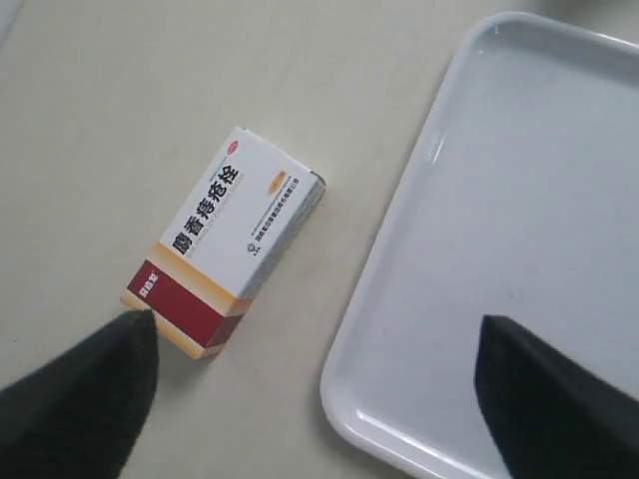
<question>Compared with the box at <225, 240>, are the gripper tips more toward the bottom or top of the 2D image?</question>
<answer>bottom</answer>
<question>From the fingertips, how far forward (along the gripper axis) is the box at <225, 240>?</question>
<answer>0.153 meters</answer>
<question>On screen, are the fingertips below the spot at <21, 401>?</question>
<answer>no</answer>
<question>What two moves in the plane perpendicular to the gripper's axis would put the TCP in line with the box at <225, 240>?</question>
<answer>0.054 meters to the left, 0.038 meters down</answer>
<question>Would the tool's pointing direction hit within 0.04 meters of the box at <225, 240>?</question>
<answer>no</answer>
